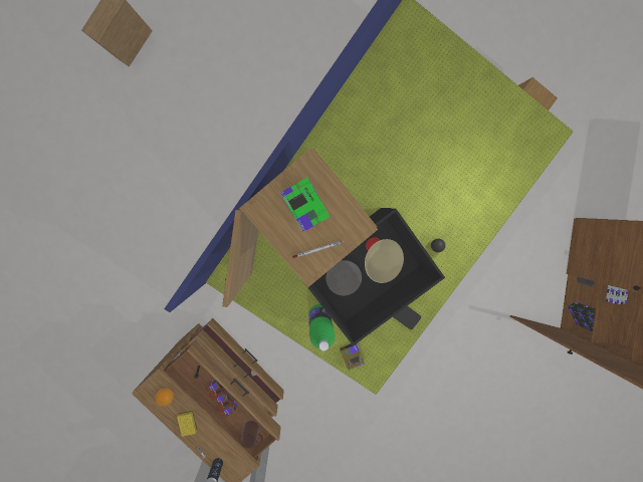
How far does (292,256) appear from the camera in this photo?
0.890 meters

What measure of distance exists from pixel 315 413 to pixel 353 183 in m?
1.834

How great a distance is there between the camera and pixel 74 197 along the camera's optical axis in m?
2.166

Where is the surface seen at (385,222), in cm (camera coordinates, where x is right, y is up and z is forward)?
(25.7, 7.5, 135.3)

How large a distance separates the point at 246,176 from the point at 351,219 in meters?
1.482

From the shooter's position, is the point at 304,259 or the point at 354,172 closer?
the point at 304,259

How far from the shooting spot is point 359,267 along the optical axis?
1.367m

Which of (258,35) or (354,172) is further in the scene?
(258,35)

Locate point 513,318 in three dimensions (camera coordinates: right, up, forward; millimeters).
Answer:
(1356, -549, 2366)

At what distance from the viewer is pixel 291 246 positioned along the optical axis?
35.18 inches

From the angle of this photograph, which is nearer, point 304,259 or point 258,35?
point 304,259

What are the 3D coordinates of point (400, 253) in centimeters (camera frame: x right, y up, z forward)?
(30.7, -4.9, 130.7)

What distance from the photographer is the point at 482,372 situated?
245.3 cm

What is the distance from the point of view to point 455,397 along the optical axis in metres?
2.462

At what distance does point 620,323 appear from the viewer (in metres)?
2.175

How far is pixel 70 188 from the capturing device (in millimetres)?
2159

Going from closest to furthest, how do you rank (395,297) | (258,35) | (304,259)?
1. (304,259)
2. (395,297)
3. (258,35)

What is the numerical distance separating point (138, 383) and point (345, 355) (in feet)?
5.696

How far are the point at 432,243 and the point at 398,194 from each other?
239 millimetres

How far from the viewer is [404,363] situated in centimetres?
241.2

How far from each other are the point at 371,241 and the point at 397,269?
0.152 m

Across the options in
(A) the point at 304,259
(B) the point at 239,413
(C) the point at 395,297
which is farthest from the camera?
(B) the point at 239,413

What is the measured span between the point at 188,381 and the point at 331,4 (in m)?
2.400
